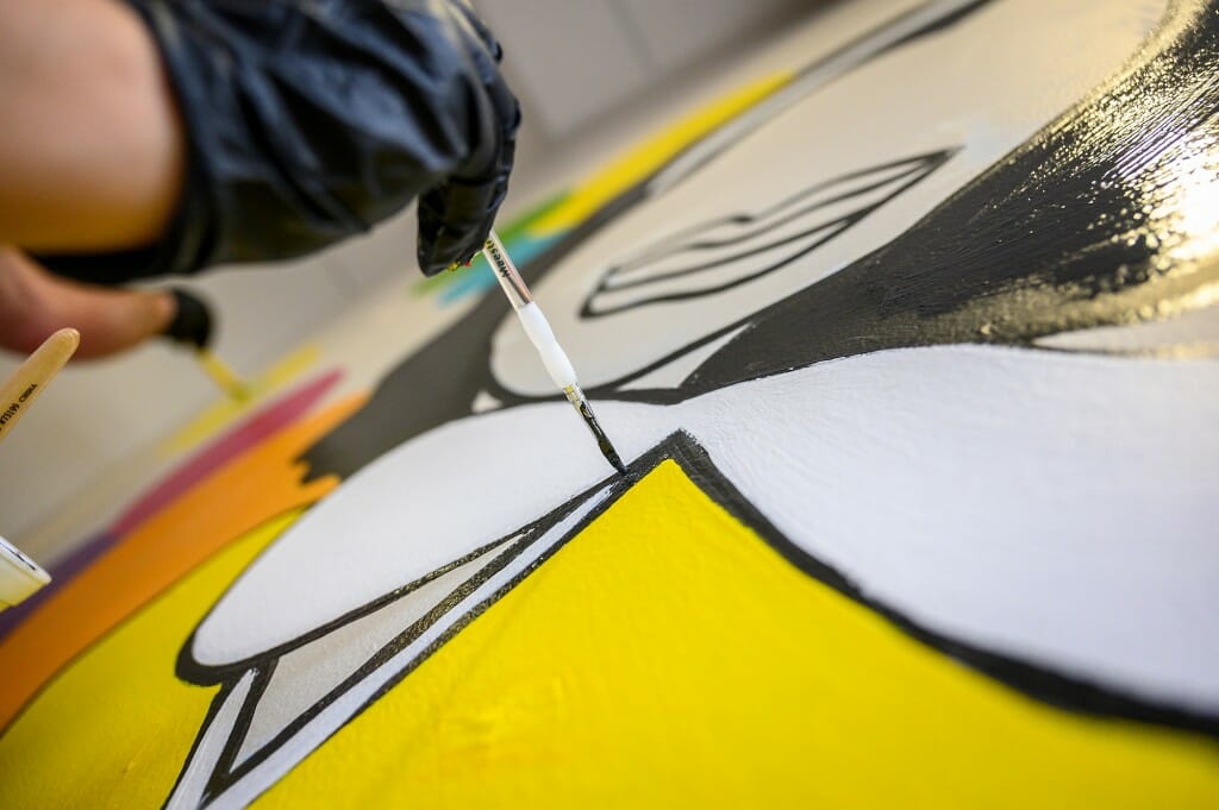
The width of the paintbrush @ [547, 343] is 1 cm.
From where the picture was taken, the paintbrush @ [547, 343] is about 33 cm away.
